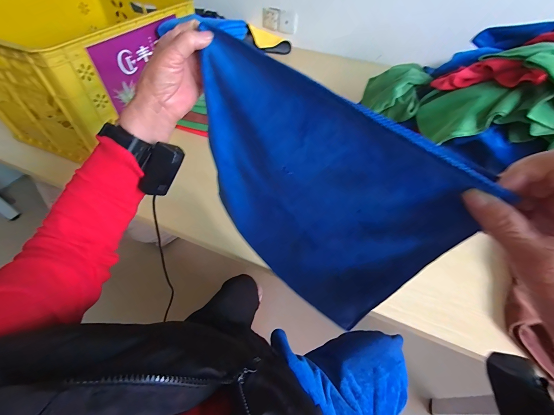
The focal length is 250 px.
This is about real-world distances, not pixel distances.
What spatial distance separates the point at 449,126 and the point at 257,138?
23.40 inches

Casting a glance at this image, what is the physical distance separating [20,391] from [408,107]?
0.890 meters

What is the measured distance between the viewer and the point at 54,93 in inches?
19.56

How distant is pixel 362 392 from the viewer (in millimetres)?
478

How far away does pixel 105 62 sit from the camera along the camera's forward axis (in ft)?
1.817

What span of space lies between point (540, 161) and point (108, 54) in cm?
74.3

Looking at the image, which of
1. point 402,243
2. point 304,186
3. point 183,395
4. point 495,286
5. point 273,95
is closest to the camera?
point 183,395

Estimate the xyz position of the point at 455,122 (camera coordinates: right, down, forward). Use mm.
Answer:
(459, -218, 629)

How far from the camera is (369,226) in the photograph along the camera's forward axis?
0.818 ft

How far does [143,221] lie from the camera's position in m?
1.243

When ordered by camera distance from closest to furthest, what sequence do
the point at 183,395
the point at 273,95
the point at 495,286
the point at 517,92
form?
the point at 183,395, the point at 273,95, the point at 495,286, the point at 517,92

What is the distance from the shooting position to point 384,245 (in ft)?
0.811

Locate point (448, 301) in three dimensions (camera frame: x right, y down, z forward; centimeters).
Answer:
(32.5, 17.9, 46.6)

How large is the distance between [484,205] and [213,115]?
0.986ft

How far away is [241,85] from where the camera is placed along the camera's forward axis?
0.277 m

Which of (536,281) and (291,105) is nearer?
(536,281)

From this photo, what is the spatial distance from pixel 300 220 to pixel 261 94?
157mm

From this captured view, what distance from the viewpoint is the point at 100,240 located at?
0.319 m

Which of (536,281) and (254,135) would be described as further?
(254,135)

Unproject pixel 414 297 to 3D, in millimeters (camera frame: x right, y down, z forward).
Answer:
(269, 175, 480)

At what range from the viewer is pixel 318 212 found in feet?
0.957

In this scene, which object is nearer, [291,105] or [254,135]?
[291,105]

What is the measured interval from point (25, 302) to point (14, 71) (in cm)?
57.6
